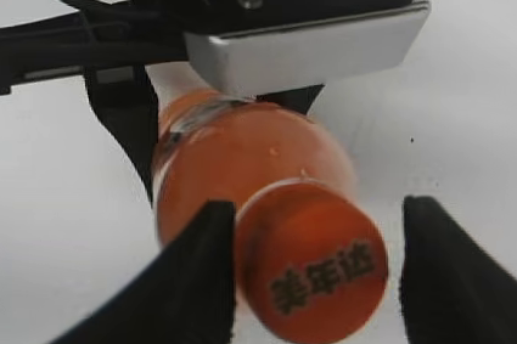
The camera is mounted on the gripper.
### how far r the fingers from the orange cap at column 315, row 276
0.8 cm

